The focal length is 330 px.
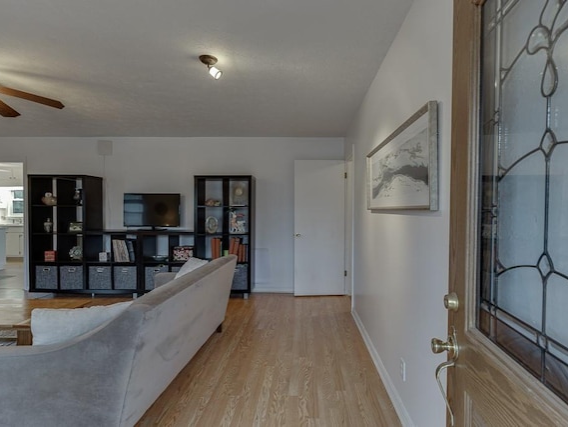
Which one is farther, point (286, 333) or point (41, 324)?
point (286, 333)

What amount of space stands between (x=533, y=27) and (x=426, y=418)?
1674mm

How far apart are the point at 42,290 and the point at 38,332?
159 inches

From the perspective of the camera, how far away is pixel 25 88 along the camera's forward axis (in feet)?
10.4

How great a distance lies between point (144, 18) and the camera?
1.98 m

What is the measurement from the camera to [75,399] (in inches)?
59.6

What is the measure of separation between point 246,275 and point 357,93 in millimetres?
2885

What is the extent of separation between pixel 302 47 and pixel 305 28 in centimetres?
23

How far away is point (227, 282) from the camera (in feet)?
10.4

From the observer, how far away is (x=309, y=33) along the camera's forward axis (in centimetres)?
211

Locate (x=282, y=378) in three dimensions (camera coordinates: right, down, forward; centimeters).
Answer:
(-1, 124, 246)

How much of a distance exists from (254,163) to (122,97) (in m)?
2.09

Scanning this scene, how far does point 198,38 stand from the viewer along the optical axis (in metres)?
2.20

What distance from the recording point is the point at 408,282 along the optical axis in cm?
184

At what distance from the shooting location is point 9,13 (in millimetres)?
1977

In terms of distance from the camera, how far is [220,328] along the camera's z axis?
341cm

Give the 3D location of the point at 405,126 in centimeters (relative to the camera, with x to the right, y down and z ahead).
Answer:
(69, -49, 182)

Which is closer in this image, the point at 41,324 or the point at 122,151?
the point at 41,324

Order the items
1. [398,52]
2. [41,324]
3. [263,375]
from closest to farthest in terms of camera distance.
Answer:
[41,324] → [398,52] → [263,375]

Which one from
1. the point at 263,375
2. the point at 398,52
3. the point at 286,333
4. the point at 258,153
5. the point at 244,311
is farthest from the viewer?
the point at 258,153

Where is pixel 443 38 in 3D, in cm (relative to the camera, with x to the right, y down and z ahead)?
(69, -75, 138)

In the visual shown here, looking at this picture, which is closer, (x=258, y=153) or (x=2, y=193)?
(x=258, y=153)

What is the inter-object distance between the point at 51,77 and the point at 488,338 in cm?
358
